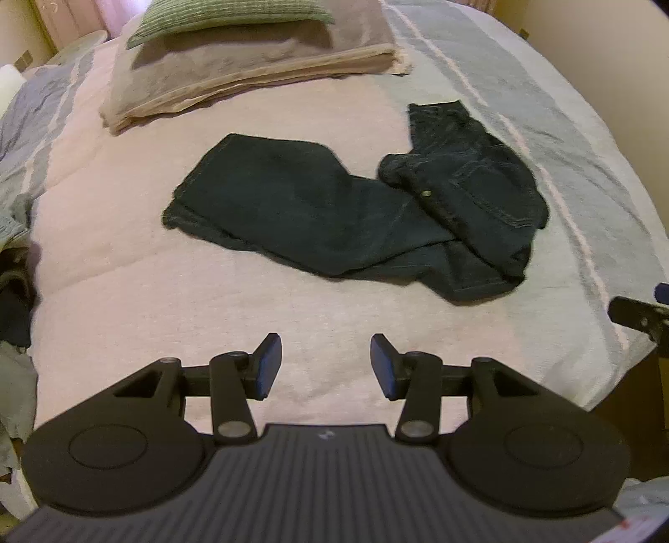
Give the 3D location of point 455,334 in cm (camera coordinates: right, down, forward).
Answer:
(16.6, 7.6, 39.7)

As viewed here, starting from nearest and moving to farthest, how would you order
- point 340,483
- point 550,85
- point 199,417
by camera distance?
point 340,483 → point 199,417 → point 550,85

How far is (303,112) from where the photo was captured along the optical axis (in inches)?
21.26

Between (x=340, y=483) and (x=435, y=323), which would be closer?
(x=340, y=483)

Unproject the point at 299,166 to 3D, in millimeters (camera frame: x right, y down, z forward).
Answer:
(-53, -174, 467)

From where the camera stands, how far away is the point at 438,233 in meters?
0.44

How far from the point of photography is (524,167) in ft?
1.61

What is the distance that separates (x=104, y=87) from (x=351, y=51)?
0.70m

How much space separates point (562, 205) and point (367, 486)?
678 mm

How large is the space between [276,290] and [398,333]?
16.8cm

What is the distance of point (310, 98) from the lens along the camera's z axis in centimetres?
55.9

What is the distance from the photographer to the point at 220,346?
1.238 feet

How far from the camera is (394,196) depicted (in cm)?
46.2

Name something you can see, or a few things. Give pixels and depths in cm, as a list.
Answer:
- bed (146,301): 39.5 cm

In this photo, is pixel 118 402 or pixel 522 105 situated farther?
pixel 522 105

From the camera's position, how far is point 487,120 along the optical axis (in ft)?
1.85

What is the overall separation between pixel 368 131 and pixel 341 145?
0.213ft

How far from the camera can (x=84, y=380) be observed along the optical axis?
339 millimetres
